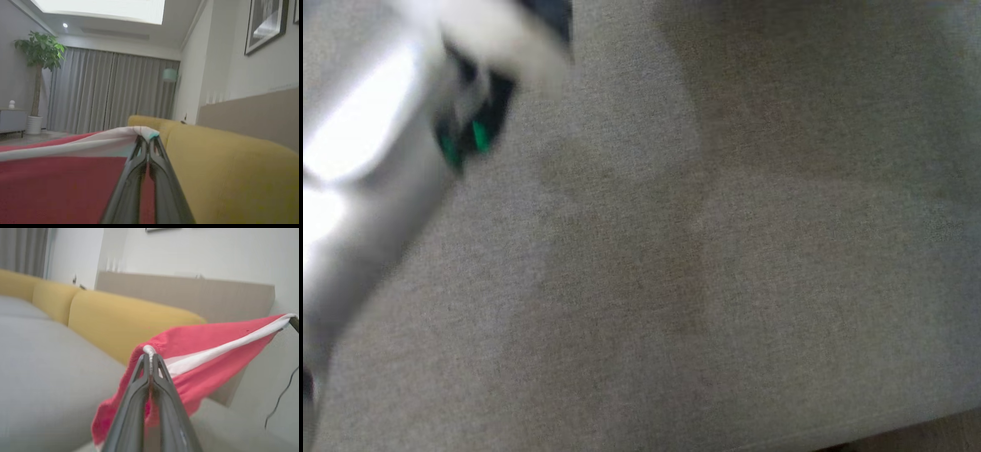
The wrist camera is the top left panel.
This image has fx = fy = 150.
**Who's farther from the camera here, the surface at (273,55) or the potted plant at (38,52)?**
It's the potted plant at (38,52).

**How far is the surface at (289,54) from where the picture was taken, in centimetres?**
94 centimetres from the camera.

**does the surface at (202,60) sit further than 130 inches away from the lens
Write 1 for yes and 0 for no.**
0

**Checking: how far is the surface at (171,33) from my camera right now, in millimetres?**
Depth: 3090 millimetres.

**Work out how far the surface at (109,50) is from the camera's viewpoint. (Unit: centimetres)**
About 364 centimetres from the camera.

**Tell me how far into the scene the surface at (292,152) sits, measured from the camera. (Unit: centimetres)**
42 centimetres from the camera.

